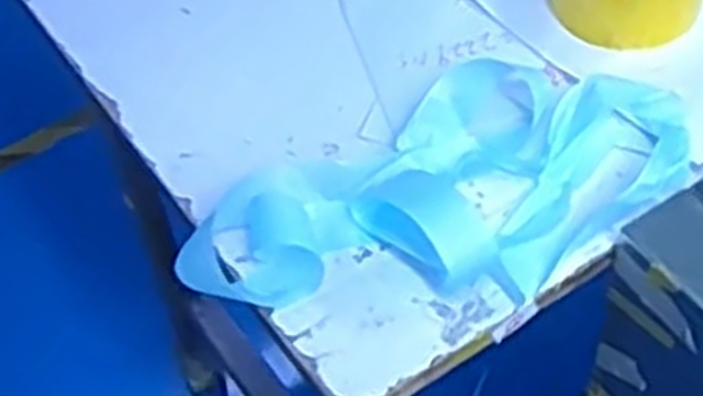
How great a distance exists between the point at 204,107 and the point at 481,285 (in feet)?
0.737

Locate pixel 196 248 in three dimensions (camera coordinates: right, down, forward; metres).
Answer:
(-0.087, 0.028, 0.647)

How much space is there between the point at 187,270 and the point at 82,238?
1.089 metres

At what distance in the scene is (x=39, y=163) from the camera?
1.716 meters

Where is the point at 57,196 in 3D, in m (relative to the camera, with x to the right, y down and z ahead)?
(-0.435, -0.002, 1.706)

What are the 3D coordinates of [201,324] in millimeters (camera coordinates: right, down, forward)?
(-174, 146, 1331)

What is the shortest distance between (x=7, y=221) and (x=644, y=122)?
1225mm

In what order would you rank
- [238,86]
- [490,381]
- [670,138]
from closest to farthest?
1. [670,138]
2. [238,86]
3. [490,381]

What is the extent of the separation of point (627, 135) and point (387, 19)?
189 mm

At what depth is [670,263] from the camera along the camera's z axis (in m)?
0.619

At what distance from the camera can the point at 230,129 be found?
0.727 metres

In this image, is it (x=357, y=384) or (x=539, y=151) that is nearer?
(x=357, y=384)

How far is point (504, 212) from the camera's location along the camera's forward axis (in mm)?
671

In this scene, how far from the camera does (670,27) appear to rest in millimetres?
740

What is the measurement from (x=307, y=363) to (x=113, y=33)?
0.303m

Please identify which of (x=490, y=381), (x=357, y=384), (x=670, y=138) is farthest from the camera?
(x=490, y=381)

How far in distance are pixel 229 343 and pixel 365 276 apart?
27.04 inches

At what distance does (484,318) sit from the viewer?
63.0 centimetres

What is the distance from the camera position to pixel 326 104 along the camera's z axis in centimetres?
73.8

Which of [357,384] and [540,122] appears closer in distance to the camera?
[357,384]

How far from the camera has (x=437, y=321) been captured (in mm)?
630

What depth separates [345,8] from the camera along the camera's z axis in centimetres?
79.9

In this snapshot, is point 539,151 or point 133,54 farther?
point 133,54
